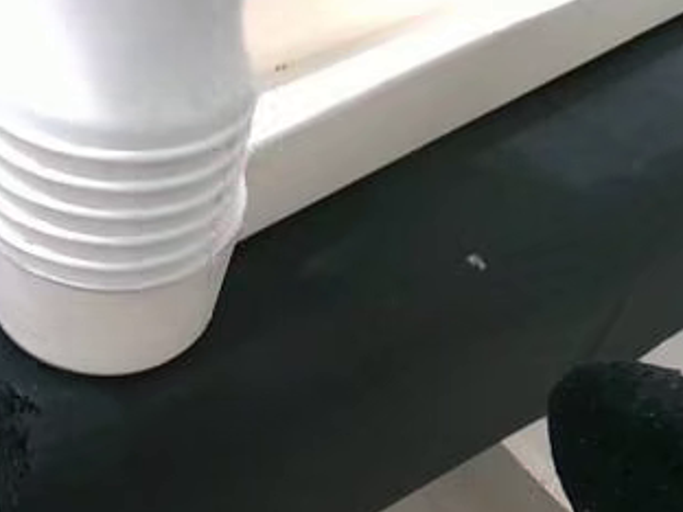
**What's the 3D distance the point at column 526, row 106 to the point at column 565, row 263, in cm? A rough figure will do. Number only.**
5

**What is the distance between the camera and the point at column 526, row 106, in cm? A rough figure will do. Number only.**
28

**How far is the point at column 666, row 401 from where the picture was taken, in cm? A rough figure will do. Number only.**
9

